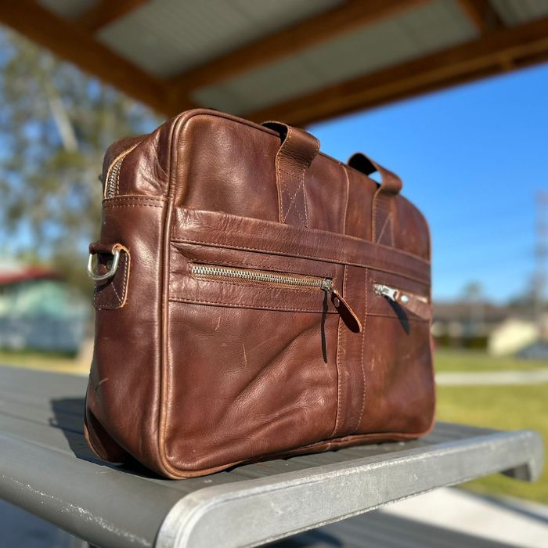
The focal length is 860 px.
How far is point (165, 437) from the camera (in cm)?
78.8
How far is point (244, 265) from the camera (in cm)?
85.3
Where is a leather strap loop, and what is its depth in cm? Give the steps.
Location: (293, 171)
Edges: (292, 127), (293, 224)
Size in pixels = √((293 - 292)² + (224 - 127)²) = 97 px
True size ≈ 10.1 cm
Distance = focal length · true size / size in pixels = 860 · 10.1 / 97 = 89.5 cm
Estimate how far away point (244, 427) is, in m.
0.841
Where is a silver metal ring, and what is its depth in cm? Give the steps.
Location: (109, 272)
Edges: (88, 275), (119, 258)
Size in pixels = √((119 - 88)² + (275 - 258)²) = 35 px
True size ≈ 3.3 cm
Distance = focal length · true size / size in pixels = 860 · 3.3 / 35 = 81.1 cm
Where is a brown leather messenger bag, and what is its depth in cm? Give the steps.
Location: (254, 301)
Edges: (104, 163), (405, 438)
Size in pixels = √((405 - 104)² + (438 - 163)²) = 408 px
True size ≈ 40.5 cm
Distance = focal length · true size / size in pixels = 860 · 40.5 / 408 = 85.4 cm
